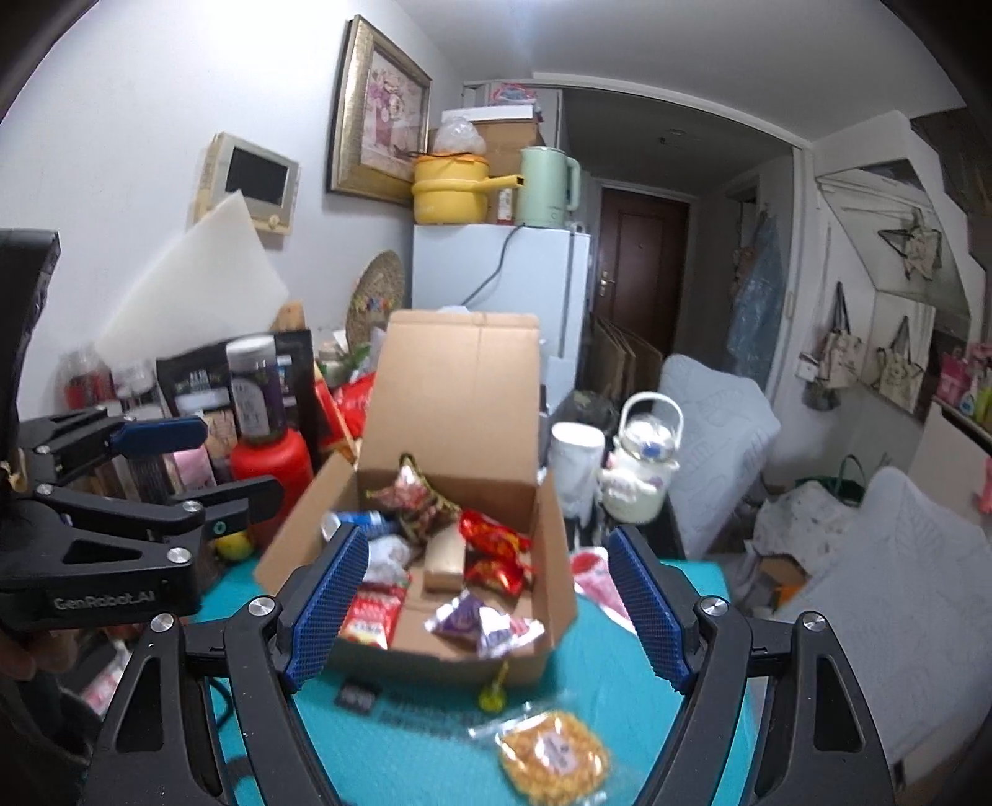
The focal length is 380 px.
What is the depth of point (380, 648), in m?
0.255
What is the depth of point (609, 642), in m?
0.347
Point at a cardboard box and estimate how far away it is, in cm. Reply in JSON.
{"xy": [452, 401], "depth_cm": 50.2}
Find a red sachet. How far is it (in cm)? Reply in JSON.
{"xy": [487, 535], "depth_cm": 41.0}
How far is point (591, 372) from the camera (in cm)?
143.8
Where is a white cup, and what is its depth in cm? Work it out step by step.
Location: (576, 449)
Edge pixels: (549, 467), (596, 478)
Span in pixels = sqrt((596 - 549)**2 + (478 - 467)**2) = 48 px
Actual span ~ 7.1 cm
Depth = focal length * actual span / span in pixels = 380 * 7.1 / 48 = 56.2 cm
